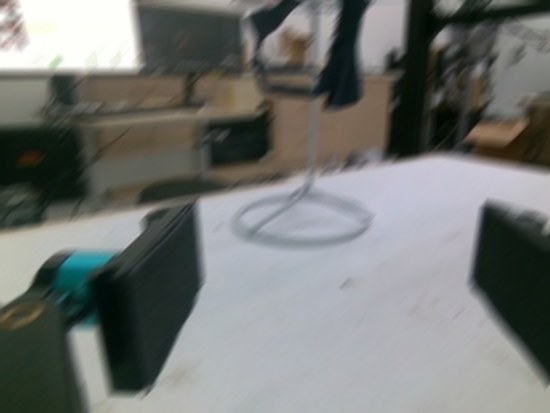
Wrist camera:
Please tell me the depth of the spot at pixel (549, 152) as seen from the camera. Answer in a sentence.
I'd say 7.1 ft.
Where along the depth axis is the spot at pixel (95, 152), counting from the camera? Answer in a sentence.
The spot at pixel (95, 152) sits about 5.6 ft away.
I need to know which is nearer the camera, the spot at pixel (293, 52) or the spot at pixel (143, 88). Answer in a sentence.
The spot at pixel (143, 88) is closer to the camera.
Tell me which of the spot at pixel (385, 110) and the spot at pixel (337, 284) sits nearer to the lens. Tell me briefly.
Closer: the spot at pixel (337, 284)
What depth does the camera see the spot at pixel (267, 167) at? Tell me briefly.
Roughly 10.4 ft from the viewpoint.
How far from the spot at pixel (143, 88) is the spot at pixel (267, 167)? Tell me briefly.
About 3.7 ft apart.
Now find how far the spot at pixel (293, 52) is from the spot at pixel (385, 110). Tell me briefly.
About 3.5 ft, straight-line.
